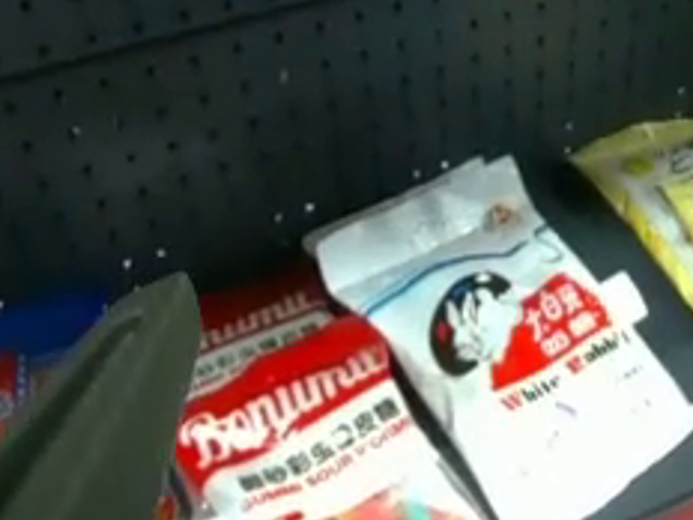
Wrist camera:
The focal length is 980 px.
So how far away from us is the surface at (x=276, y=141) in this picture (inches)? Maybe 24 inches.
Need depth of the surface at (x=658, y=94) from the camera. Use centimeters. 70 centimeters, roughly.
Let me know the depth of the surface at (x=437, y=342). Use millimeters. Estimated at 529 millimeters.
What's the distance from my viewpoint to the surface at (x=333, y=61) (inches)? The camera is 24 inches from the surface at (x=333, y=61).
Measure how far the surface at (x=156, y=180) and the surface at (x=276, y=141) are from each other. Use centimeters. Somewhere around 7 centimeters.
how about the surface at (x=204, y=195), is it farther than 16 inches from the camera Yes
